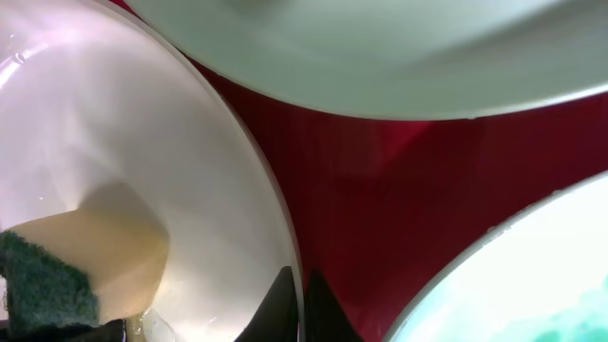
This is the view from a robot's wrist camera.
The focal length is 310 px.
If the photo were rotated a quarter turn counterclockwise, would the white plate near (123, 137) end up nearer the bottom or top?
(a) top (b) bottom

(b)

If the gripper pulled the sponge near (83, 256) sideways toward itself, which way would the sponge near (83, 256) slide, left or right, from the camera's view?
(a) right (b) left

(a)

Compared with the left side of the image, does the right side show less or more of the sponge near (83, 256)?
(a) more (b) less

(b)

